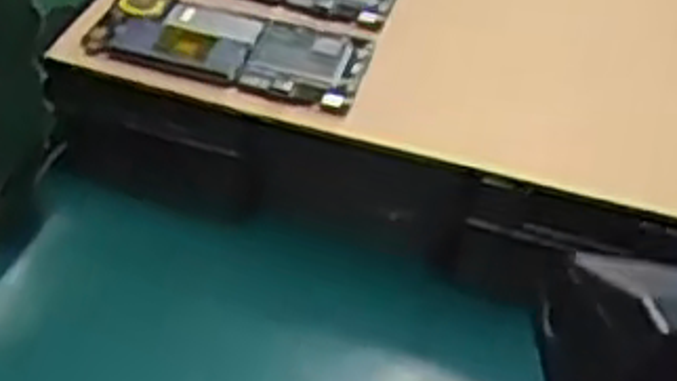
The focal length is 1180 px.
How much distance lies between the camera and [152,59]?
1.685 ft

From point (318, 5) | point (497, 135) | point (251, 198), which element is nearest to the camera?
point (251, 198)

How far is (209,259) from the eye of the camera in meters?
0.526

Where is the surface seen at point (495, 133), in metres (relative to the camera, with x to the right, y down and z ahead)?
(0.213, -0.078, 1.641)

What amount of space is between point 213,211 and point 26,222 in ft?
0.293

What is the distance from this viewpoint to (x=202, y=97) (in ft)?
1.678

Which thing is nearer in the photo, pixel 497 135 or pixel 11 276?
pixel 11 276

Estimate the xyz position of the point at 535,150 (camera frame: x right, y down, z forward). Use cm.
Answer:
(28.1, -5.8, 173.2)

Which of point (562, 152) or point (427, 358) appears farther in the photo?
point (562, 152)

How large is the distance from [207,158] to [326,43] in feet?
0.272

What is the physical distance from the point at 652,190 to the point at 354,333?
4.981 ft

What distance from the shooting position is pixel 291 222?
1.723 feet

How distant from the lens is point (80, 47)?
51.8cm

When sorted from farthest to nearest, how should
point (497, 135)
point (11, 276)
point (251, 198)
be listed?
point (497, 135), point (251, 198), point (11, 276)

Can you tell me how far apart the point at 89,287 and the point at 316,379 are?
10.6cm

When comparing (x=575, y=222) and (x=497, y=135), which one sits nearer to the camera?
(x=575, y=222)

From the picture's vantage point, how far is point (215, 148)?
522 mm

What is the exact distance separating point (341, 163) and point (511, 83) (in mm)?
1081

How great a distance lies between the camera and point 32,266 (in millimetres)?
488

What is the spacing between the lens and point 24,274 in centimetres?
48.4

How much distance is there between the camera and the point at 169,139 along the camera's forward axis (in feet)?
1.721

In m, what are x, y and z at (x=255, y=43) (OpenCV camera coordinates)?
(-0.038, -0.067, 0.538)

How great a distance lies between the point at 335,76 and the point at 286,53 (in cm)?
2.5
